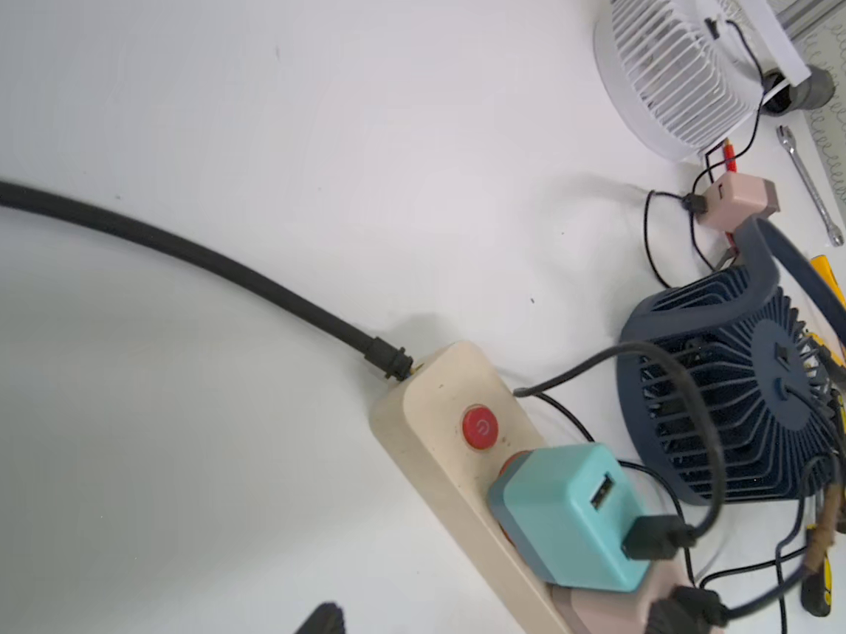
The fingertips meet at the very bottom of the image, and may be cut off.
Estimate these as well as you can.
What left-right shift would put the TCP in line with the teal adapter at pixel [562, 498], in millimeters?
20 to the right
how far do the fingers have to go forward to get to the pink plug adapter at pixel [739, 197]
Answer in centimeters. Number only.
32.0
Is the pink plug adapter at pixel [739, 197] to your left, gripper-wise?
no
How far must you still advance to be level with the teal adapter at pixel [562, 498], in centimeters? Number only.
5.2
